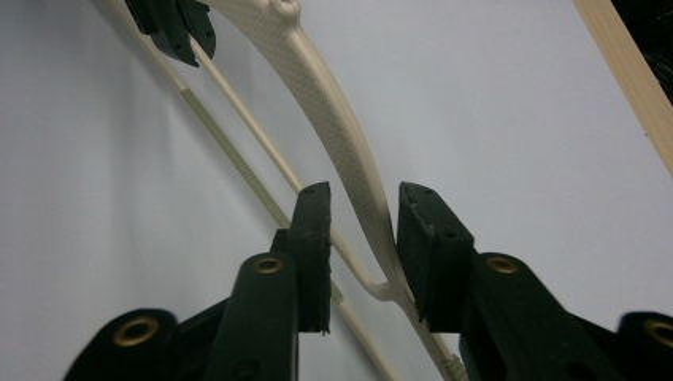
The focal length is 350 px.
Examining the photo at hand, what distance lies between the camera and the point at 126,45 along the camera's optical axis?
21.5 cm

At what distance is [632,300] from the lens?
9.31 inches

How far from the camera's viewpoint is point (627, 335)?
0.198ft

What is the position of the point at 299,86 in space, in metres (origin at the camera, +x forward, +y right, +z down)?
(0.086, -0.009, -0.026)

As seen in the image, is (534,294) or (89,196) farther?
(89,196)

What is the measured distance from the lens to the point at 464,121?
0.259 m

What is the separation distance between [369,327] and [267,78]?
0.169m

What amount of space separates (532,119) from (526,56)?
7.0 centimetres

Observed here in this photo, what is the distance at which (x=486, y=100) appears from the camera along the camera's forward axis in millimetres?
274

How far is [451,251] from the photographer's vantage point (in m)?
0.075

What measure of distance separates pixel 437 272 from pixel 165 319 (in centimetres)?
5.5

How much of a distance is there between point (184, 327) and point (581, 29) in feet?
1.427

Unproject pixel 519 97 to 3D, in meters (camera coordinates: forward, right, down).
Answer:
(0.285, 0.153, -0.077)

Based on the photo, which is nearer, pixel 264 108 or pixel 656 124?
pixel 264 108

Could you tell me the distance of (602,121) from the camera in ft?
0.980

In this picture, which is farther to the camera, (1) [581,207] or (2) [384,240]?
(1) [581,207]

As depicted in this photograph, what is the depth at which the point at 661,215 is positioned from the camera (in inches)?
10.79
